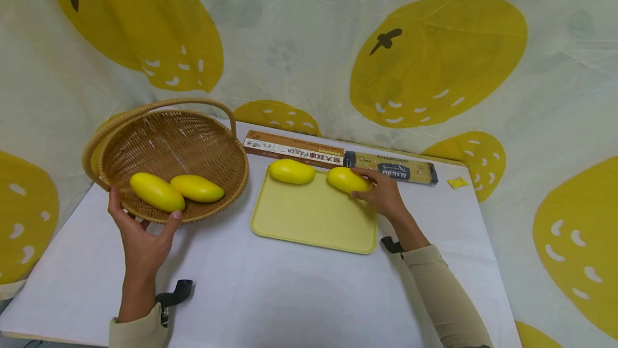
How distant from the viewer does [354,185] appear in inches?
22.93

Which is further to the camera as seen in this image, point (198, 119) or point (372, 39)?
point (198, 119)

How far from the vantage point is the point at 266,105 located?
0.62 metres

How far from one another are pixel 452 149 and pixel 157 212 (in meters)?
0.82

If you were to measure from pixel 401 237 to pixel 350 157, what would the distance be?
268 mm

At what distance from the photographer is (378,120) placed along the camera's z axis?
61.8cm

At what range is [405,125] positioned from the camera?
2.035ft

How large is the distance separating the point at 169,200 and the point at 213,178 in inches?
4.74

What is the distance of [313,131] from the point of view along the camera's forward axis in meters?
0.69

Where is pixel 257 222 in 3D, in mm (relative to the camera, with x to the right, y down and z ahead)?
(-109, 128, 530)

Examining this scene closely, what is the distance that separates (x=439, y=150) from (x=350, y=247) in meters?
0.45

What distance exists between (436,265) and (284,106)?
526 millimetres

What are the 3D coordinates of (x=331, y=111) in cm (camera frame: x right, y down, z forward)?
(7.2, -18.1, 59.5)

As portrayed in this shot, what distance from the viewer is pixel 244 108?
25.30 inches

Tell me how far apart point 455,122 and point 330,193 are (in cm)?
39.2

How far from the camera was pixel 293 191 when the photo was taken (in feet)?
1.89

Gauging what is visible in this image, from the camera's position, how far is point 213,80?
0.57 meters

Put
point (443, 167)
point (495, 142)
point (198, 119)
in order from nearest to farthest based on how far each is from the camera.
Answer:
point (198, 119) < point (495, 142) < point (443, 167)

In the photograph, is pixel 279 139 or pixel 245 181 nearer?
pixel 245 181

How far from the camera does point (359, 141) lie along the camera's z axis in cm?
71.5

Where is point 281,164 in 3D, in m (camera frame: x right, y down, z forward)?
(-0.058, -0.026, 0.578)

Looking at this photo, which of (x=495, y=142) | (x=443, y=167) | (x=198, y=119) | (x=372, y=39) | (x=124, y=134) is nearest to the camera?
(x=372, y=39)

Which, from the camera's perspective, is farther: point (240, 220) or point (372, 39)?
point (240, 220)
